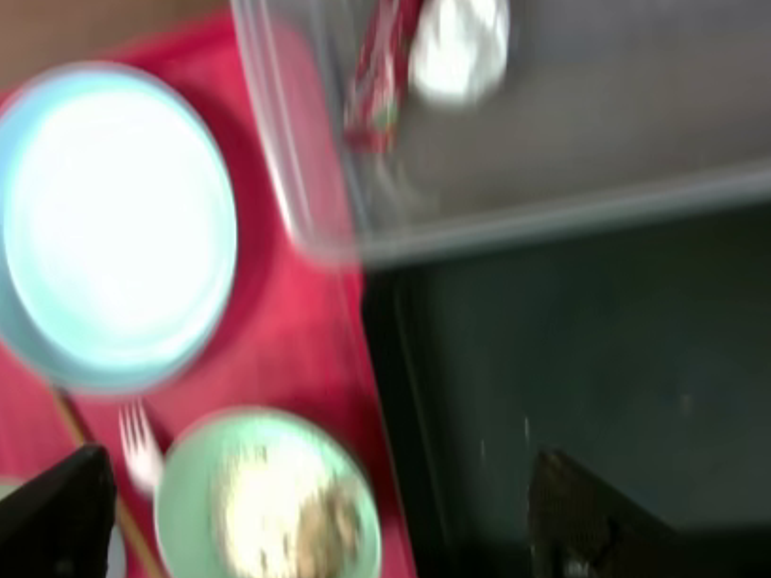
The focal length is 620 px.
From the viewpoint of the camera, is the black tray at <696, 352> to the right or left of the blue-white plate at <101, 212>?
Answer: Right.
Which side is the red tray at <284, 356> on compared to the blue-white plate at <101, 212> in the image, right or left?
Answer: Right.
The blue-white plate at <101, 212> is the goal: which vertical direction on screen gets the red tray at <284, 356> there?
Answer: Up.
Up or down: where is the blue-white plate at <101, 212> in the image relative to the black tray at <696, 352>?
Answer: Up.
